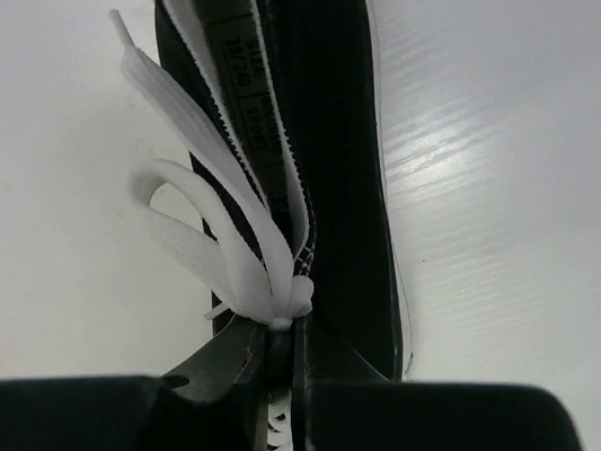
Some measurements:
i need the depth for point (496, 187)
7.0 inches
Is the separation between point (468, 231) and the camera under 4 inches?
no
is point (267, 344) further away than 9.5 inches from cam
no
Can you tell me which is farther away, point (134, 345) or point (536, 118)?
point (134, 345)
